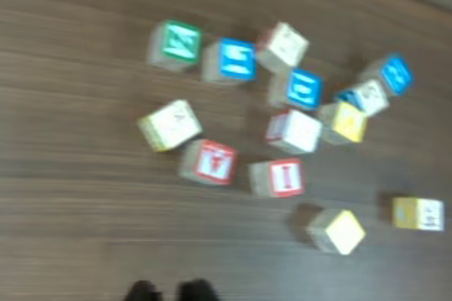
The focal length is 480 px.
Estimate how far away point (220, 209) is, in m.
0.40
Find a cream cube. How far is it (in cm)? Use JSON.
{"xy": [168, 126], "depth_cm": 36.5}
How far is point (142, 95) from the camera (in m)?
0.39
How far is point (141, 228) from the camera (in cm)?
37.7
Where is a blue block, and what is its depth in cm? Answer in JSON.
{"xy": [306, 85], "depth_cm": 41.2}
